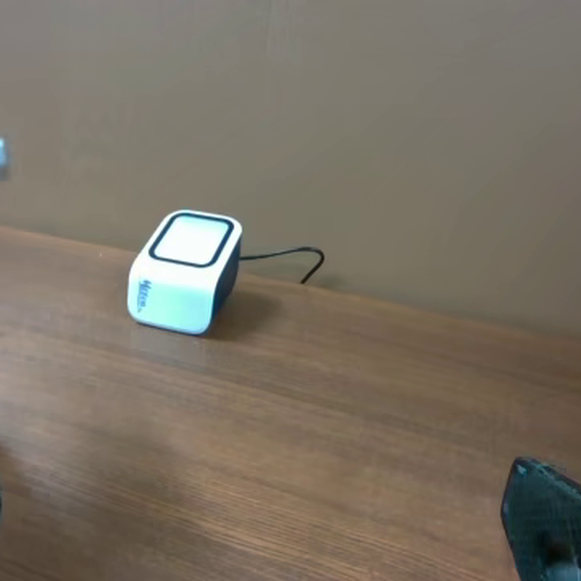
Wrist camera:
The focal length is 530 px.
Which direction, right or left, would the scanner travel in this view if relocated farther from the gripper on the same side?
left
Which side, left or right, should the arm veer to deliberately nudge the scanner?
left
